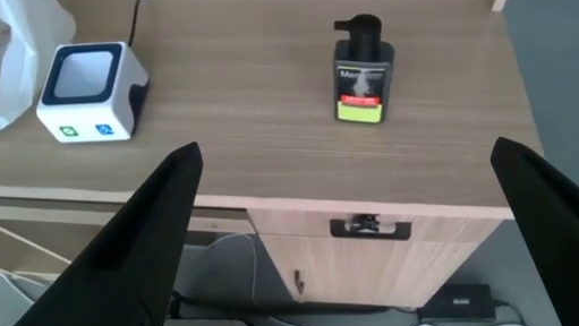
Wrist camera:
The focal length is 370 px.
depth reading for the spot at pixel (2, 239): 104.3 centimetres
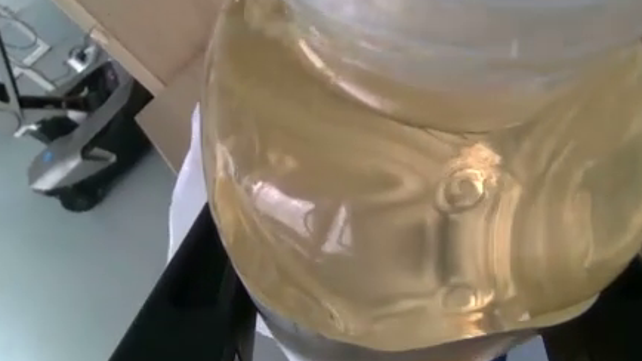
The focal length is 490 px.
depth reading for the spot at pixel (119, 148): 183.6 centimetres
